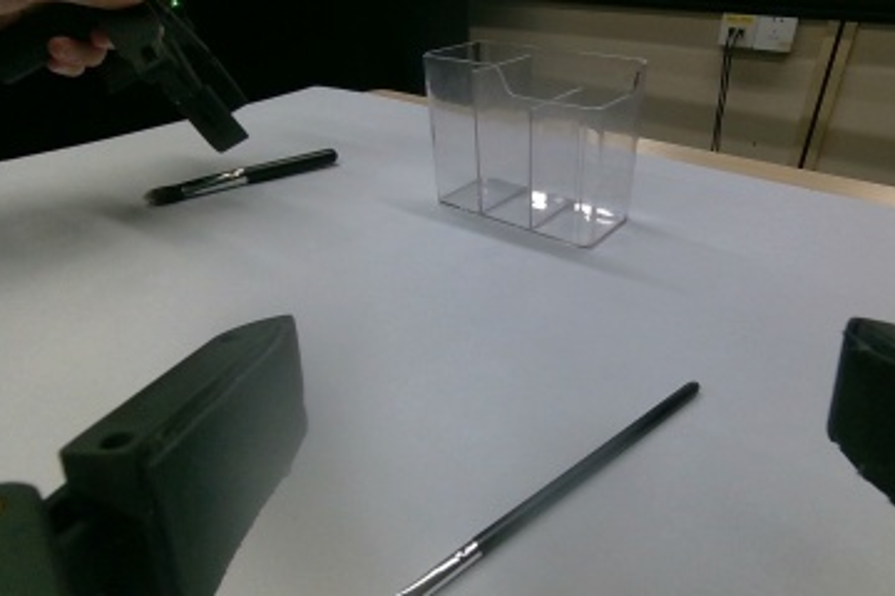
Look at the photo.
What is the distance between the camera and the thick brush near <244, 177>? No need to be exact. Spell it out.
four hundred fifteen millimetres
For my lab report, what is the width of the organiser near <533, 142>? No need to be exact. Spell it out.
one hundred thirty-four millimetres
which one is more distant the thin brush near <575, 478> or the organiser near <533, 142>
the organiser
